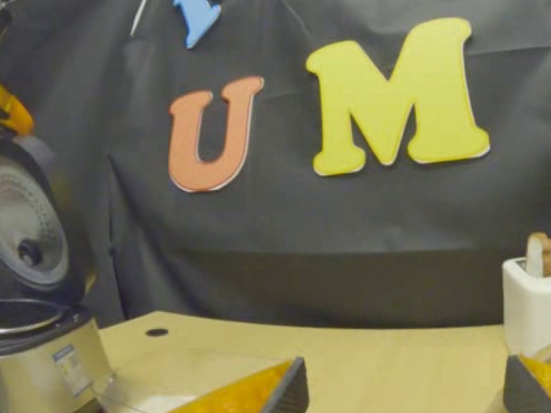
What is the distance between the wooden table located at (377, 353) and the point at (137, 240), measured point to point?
about 86.1 cm
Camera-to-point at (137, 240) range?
about 121.7 cm
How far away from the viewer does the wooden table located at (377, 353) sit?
about 63.7 cm
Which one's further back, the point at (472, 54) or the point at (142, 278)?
the point at (142, 278)
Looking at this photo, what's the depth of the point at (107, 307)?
about 124.8 cm
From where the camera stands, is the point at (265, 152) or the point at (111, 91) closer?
the point at (265, 152)
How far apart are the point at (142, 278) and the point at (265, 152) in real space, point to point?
about 63.7 cm
